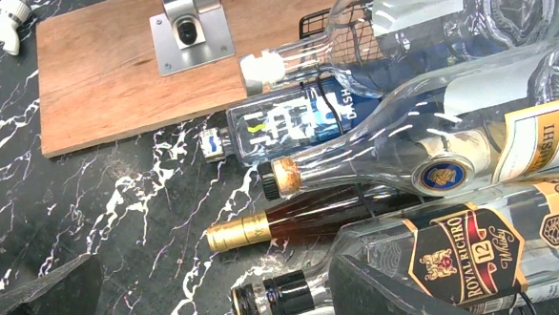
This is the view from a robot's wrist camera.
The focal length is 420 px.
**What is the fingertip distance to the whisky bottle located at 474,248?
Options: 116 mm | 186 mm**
186 mm

